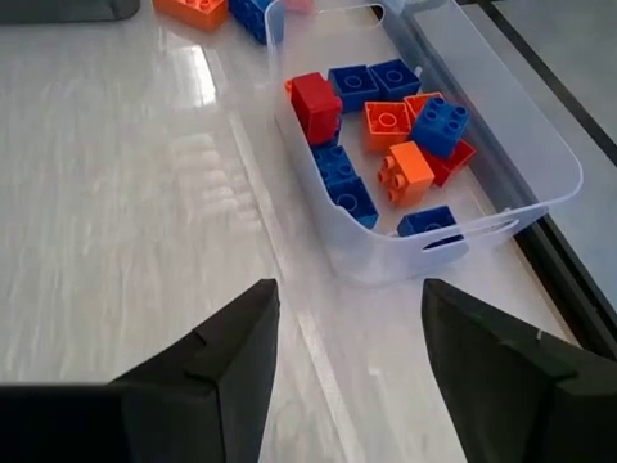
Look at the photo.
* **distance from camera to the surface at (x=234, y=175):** 30.7 centimeters
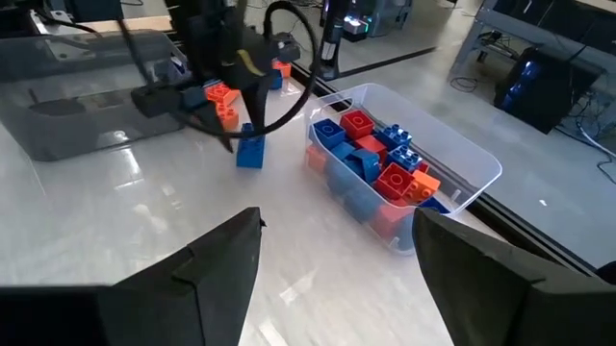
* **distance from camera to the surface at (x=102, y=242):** 28.6 centimeters
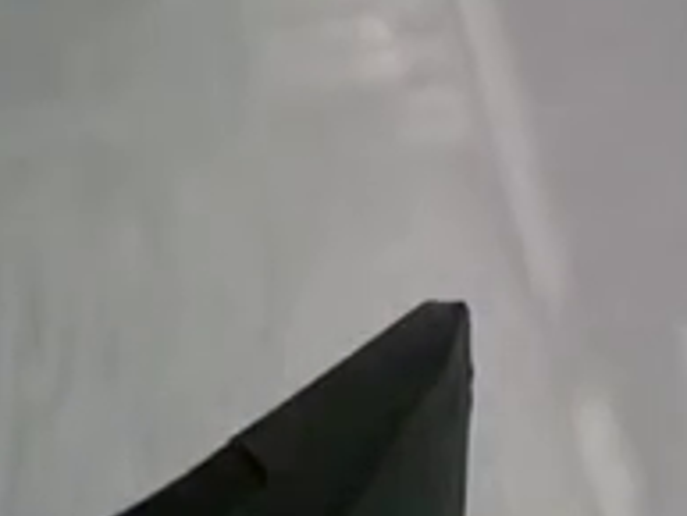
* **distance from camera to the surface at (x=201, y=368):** 22.3 centimeters
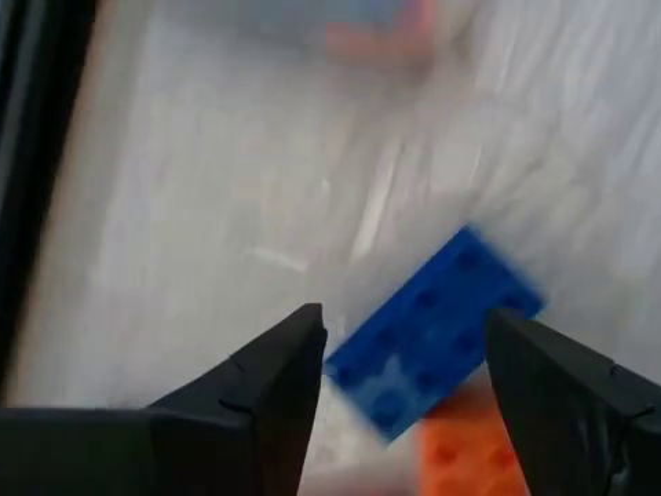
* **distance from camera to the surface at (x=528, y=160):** 13.6 centimeters
